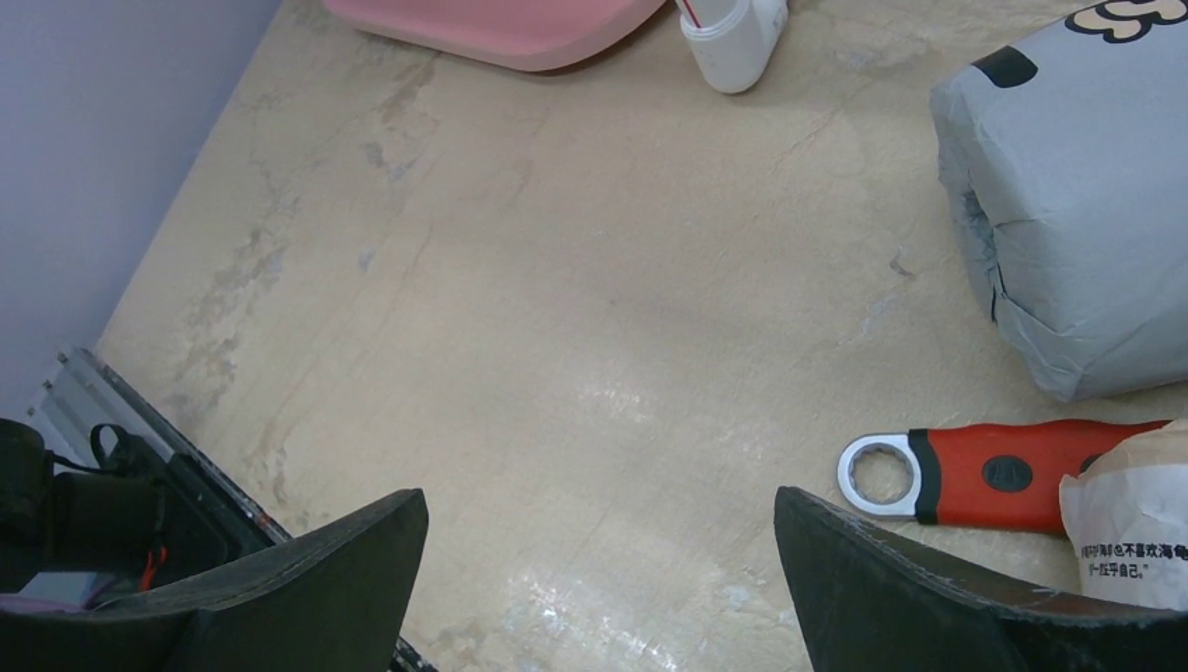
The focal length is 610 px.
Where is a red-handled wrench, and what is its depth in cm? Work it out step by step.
Position in the image: (988, 469)
Edges: (1002, 426), (1002, 528)
Apparent span = 528 - 426 = 102 px
True span ~ 3.4 cm
Depth = focal length * true span / apparent span = 610 * 3.4 / 102 = 20.3 cm
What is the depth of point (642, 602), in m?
0.26
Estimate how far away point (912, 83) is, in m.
0.28
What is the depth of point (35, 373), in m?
0.59
